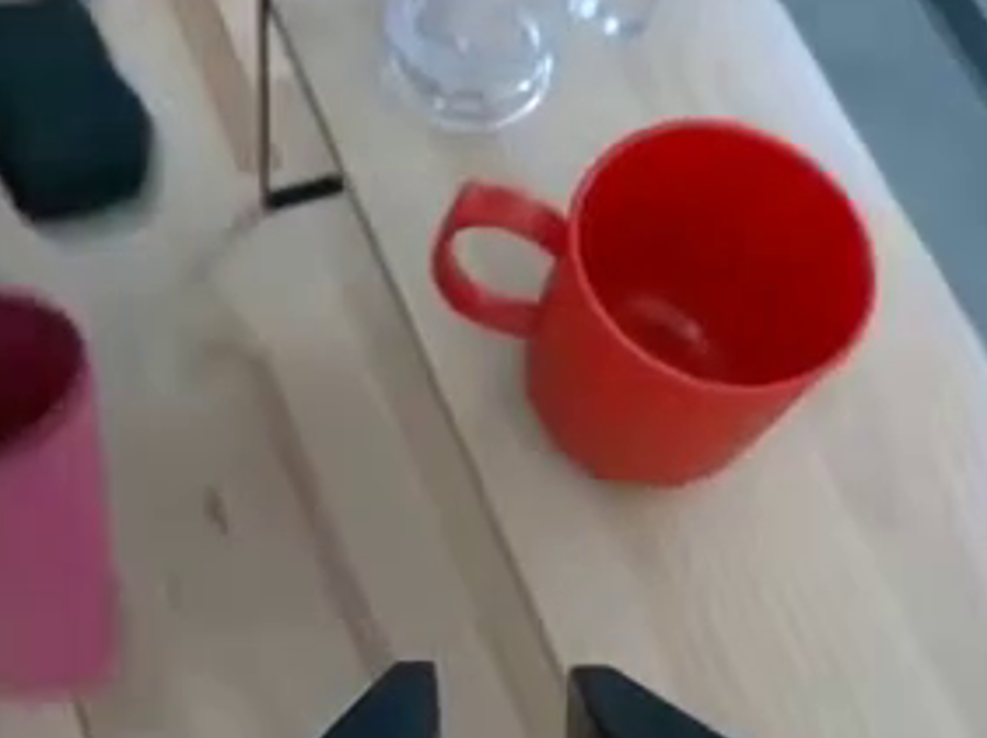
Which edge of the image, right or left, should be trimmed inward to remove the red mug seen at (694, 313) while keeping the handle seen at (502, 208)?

right

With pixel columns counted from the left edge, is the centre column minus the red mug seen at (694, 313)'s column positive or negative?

negative

